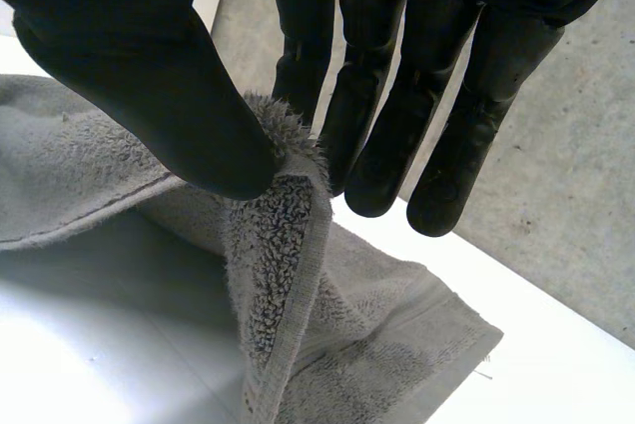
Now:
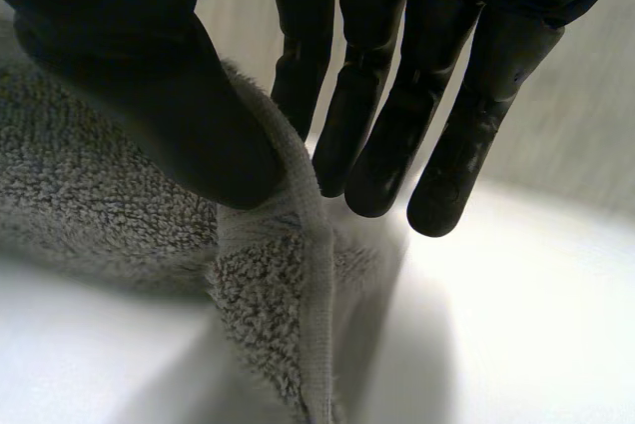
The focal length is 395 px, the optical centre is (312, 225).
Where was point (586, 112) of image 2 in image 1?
out of view
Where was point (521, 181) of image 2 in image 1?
[634, 341]
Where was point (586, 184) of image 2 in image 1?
out of view
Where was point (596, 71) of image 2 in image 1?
out of view
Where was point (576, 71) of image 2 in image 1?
out of view
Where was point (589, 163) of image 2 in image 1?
out of view
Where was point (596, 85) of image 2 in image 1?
out of view
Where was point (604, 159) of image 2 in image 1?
out of view
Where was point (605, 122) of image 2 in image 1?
out of view
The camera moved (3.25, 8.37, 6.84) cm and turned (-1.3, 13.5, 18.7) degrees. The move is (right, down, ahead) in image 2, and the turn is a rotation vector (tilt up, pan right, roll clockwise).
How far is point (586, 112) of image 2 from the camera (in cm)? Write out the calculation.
Same point in image 1: out of view, so can't triangulate
Depth ≈ 53.4 cm
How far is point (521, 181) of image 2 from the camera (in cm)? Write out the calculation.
Same point in image 1: (634, 341)
Lens distortion: small
Without the rotation = (634, 341) rotated by (1.3, -13.5, -18.7) degrees = (517, 236)
Shift in y = 236 − 181 = 55 px
Pixels from centre = 236 − 225 = 11 px
Depth = (focal length × move down − pixels from centre × move ahead) / shift = (395 × 8.37 − 11 × 6.84) / 55 = (3306.15 − 75.24) / 55 = 3230.91 / 55 = 58.7 cm
